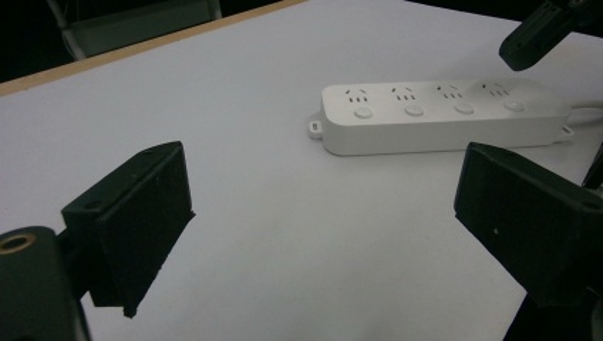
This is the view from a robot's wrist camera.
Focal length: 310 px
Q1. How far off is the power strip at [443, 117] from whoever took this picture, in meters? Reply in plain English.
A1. The camera sees the power strip at [443, 117] at a depth of 0.251 m.

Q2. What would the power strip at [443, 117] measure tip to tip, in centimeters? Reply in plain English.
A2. From one end to the other, the power strip at [443, 117] is roughly 20.4 cm.

